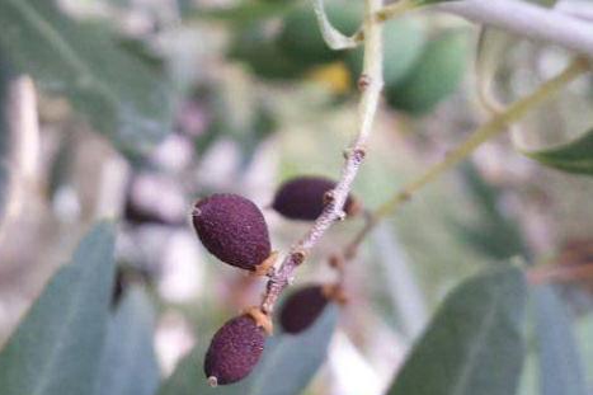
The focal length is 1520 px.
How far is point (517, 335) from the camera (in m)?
0.219
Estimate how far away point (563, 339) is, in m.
0.241
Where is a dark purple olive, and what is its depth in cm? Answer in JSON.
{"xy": [305, 197], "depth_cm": 19.1}
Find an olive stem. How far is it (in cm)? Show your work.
Location: (466, 149)
Edges: (344, 250), (586, 60)
Size in pixels = √((586 − 344)² + (250 − 60)²) = 308 px
Physical size ≈ 4.2 cm
Depth = focal length × physical size ÷ size in pixels = 1520 × 4.2 ÷ 308 = 20.7 cm
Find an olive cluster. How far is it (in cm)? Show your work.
Location: (258, 258)
Edges: (230, 382), (286, 182)
Size in pixels = √((286 − 230)² + (382 − 182)²) = 208 px
Physical size ≈ 2.1 cm
Depth = focal length × physical size ÷ size in pixels = 1520 × 2.1 ÷ 208 = 15.3 cm
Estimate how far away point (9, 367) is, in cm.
20.5
